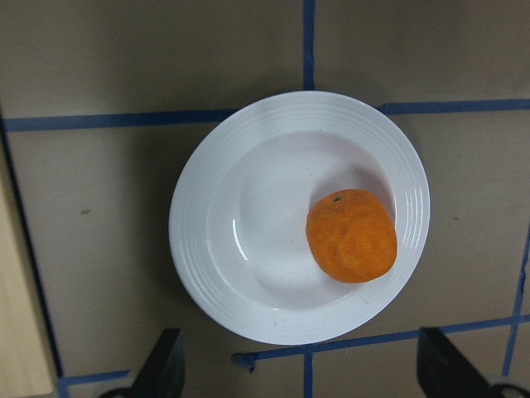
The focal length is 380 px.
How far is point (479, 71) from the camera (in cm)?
36.1
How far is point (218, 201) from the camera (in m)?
0.323
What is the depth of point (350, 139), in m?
0.328
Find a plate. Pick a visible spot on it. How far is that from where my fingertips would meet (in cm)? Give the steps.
Where the fingertips would meet: at (296, 338), depth ≈ 16.0 cm
Plate: at (248, 240), depth ≈ 35.8 cm
Ahead = object depth − fingertip depth = 35.8 − 16.0 = 19.8 cm
Right of the fingertips ≈ -3.1 cm
Down from the fingertips ≈ -1.9 cm
Distance = √(ahead² + right² + down²) = √(19.8² + (-3.1)² + (-1.9)²) = 20.1 cm
